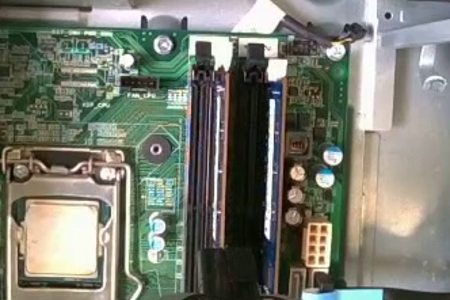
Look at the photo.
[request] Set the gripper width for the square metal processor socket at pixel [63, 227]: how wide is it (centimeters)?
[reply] 3.0 centimeters wide.
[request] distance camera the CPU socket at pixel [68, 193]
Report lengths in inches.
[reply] The camera is 8.6 inches from the CPU socket at pixel [68, 193].
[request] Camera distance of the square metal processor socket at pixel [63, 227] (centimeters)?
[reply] I'd estimate 22.0 centimeters.
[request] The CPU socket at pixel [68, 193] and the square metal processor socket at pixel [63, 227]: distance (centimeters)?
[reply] ~1.4 centimeters
